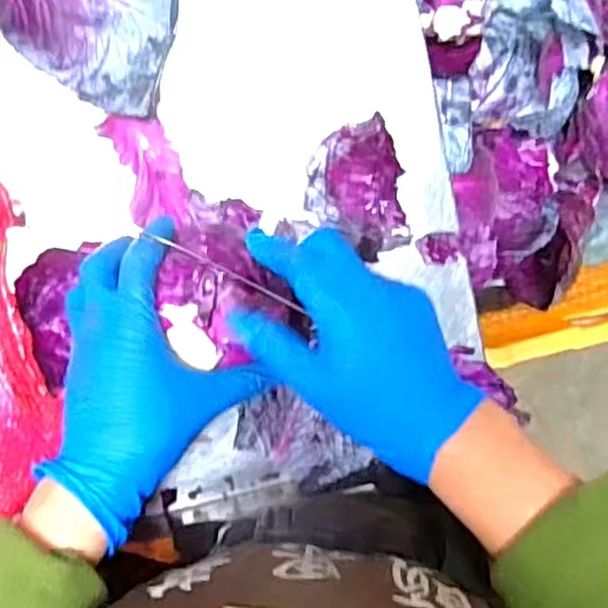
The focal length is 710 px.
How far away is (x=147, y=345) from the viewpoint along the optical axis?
0.395 metres

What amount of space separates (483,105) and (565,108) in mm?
125

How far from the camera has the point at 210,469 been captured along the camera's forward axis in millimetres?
540

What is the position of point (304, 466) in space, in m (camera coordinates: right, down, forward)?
(0.000, 0.118, 0.531)

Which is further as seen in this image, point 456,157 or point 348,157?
point 456,157

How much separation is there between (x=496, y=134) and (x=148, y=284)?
54.2 centimetres

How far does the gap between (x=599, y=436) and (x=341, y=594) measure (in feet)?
4.467

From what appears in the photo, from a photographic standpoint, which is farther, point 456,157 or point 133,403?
point 456,157

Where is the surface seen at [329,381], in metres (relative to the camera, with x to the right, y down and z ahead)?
(0.013, 0.042, 0.395)

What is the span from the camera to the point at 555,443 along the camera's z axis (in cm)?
151.4

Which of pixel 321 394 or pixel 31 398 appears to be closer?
pixel 321 394

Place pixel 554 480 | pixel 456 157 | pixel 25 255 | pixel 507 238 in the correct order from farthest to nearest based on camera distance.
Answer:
pixel 507 238 > pixel 456 157 > pixel 25 255 > pixel 554 480

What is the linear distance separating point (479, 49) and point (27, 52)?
0.431 m

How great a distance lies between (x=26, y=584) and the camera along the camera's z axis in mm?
321

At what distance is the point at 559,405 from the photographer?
1.478 meters

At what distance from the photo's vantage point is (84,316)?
410mm

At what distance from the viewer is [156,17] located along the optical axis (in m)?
0.467

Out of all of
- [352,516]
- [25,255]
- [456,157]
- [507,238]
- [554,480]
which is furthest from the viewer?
[507,238]

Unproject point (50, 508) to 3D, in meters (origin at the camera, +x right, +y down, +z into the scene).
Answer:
(-0.125, 0.101, 0.346)

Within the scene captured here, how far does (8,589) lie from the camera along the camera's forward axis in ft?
1.056

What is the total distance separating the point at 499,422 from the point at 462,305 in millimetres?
180

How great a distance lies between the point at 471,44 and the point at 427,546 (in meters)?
0.477

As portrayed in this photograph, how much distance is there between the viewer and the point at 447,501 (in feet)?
1.235
